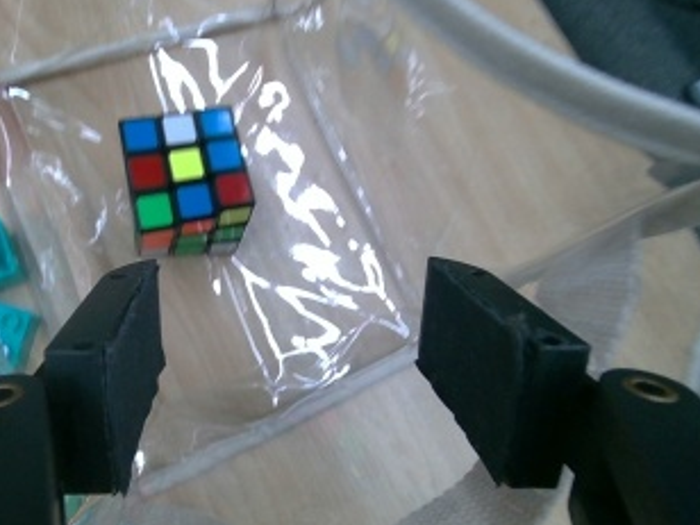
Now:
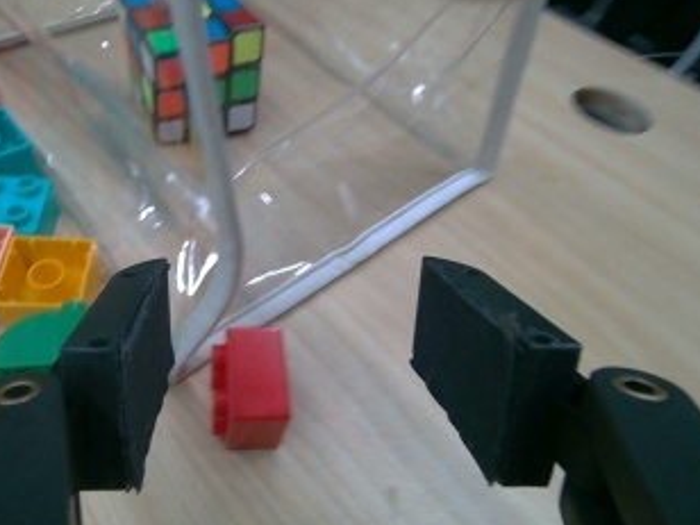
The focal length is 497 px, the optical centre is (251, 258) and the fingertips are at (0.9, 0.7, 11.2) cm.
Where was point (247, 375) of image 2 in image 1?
out of view
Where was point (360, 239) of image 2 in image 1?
[290, 411]
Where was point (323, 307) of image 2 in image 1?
[237, 469]
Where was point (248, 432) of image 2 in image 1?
out of view
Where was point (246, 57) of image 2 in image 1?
[233, 221]
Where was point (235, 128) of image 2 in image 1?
[217, 253]
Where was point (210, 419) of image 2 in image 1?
out of view
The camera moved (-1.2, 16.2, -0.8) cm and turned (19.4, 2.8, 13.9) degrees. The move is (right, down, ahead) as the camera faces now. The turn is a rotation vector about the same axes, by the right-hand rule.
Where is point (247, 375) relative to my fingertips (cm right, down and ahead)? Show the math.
Same point in image 1: out of view, so can't triangulate
Depth by eye: about 15.5 cm
Right of the camera = (x - centre x) * depth / focal length = (247 - 251) * 15.5 / 497 = -0.1 cm
Down from the camera = (y - centre y) * depth / focal length = (375 - 258) * 15.5 / 497 = 3.6 cm
Offset = (right, down, depth) - fingertips = (-0.1, 3.6, 15.5) - (0.9, 0.7, 11.2) = (-1.0, 2.9, 4.3) cm
Between the fingers? no
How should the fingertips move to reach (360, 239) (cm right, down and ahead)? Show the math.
Same point in image 1: (290, 411)
Lens distortion: small
Corrected for the turn = (290, 411) rotated by (-19.4, -2.8, -13.9) degrees = (335, 608)
Shift in y = 608 - 239 = 369 px
Pixels from centre = 608 - 258 = 350 px
Depth = (focal length * move down - pixels from centre * move ahead) / shift = (497 * 16.2 - 350 * (-0.8)) / 369 = (8051.4 - (-280)) / 369 = 8331.4 / 369 = 22.6 cm
Right of the camera = (x - centre x) * depth / focal length = (360 - 251) * 22.6 / 497 = 5.0 cm
Down from the camera = (y - centre y) * depth / focal length = (239 - 258) * 22.6 / 497 = -0.9 cm
Offset = (right, down, depth) - fingertips = (5.0, -0.9, 22.6) - (0.9, 0.7, 11.2) = (4.1, -1.6, 11.4) cm
Between the fingers? no
